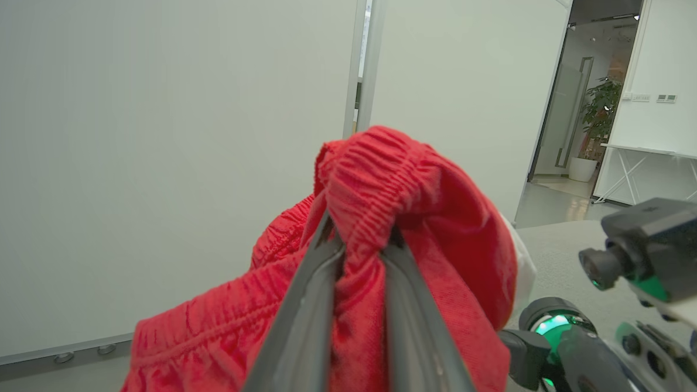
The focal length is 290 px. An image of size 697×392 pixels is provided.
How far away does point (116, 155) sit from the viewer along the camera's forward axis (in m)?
0.60

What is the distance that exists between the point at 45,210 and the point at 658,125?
15.353ft

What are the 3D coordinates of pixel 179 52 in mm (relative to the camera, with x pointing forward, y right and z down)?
(613, -361, -308)

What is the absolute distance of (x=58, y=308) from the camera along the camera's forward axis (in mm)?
605

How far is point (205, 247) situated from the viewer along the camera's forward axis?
742 millimetres

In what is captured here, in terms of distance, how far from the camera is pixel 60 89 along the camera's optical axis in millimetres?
530

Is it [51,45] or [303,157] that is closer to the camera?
[51,45]

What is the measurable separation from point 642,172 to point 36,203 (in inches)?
186.07

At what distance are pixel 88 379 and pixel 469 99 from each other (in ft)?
4.59

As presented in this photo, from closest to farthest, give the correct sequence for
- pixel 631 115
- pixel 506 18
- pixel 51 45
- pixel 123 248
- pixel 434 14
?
pixel 51 45
pixel 123 248
pixel 434 14
pixel 506 18
pixel 631 115

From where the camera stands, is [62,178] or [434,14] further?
[434,14]

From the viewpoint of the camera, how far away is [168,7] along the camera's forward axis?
582mm

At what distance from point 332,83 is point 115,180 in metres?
0.58

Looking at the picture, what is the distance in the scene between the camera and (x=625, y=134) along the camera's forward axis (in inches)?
126.59

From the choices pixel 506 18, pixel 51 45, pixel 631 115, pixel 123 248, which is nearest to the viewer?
pixel 51 45

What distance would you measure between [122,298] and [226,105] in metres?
0.54

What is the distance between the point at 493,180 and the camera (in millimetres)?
1252

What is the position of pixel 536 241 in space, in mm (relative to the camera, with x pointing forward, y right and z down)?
(765, 516, 126)

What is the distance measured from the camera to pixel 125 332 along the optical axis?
687 millimetres

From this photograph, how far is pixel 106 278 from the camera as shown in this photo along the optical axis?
643 millimetres

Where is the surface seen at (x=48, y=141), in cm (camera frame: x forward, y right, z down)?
(53.8, -59.3, -11.0)

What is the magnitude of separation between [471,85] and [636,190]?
3574 millimetres

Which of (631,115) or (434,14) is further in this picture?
(631,115)
